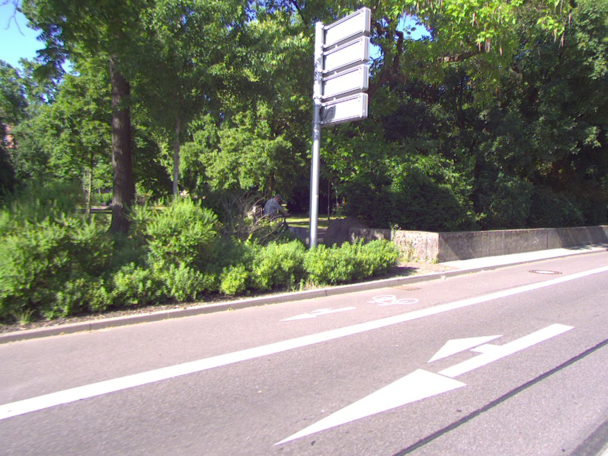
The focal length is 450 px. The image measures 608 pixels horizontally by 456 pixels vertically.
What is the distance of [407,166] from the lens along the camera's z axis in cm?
1366

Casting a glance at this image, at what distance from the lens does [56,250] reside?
6257 mm

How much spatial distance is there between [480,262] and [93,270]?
9655mm

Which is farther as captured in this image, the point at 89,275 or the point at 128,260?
the point at 128,260

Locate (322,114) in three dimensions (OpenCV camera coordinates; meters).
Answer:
(0.43, -2.50, 10.23)

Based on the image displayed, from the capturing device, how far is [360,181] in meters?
14.5

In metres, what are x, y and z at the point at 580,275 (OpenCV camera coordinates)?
(6.57, 1.07, 10.78)

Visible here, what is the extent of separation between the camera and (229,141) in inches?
1023

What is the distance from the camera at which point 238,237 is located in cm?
851

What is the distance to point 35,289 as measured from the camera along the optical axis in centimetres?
587

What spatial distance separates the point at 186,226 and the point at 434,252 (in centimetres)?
744

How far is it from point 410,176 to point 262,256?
7.38m

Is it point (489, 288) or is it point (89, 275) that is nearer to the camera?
point (89, 275)

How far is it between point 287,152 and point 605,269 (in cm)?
1734

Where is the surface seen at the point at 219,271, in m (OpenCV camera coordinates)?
(-1.39, 0.69, 7.43)

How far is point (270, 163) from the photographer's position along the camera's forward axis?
25.8 meters

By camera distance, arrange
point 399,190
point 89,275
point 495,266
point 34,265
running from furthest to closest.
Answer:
point 399,190, point 495,266, point 89,275, point 34,265

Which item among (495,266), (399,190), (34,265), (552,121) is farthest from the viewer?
(552,121)

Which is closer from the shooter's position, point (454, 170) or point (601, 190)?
point (454, 170)

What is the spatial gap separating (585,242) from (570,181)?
5.33 m

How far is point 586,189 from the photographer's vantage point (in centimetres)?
2356

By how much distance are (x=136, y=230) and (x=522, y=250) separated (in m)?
13.1

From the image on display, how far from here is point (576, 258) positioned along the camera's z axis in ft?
46.9
